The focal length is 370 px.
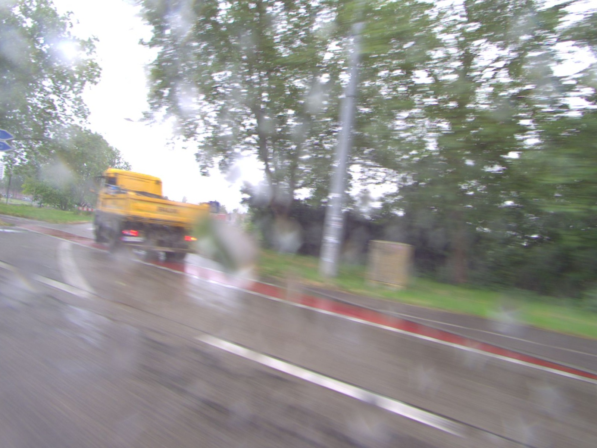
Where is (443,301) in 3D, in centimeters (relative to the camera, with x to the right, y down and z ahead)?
(399, 204, 980)

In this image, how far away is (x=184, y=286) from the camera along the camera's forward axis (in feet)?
28.1

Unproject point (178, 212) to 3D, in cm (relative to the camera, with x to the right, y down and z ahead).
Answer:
(-374, -34, 1187)

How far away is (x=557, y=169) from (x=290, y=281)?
27.1 feet

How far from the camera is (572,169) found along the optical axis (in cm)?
916

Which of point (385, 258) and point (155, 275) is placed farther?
point (385, 258)

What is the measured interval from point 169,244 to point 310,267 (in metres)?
5.21

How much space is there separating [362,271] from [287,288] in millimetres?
4407

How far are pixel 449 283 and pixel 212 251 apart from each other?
10.7 meters

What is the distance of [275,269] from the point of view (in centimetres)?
1299

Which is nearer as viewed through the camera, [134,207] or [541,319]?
[541,319]

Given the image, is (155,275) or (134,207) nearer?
(155,275)

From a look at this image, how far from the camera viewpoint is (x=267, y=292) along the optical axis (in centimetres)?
921

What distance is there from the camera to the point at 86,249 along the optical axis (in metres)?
13.3

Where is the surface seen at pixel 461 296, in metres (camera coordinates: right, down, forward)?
(5.11, 2.19, 11.15)

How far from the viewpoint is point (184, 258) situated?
12727 mm

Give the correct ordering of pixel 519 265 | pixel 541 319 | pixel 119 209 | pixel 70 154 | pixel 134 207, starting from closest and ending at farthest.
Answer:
pixel 541 319
pixel 134 207
pixel 119 209
pixel 519 265
pixel 70 154

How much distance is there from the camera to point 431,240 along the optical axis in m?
18.2

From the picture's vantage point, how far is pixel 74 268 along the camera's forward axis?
892 cm

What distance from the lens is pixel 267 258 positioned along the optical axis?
15.6 m

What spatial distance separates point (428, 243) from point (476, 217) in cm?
705

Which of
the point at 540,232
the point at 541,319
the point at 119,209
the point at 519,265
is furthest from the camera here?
the point at 540,232

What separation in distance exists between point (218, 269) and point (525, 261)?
12808 millimetres
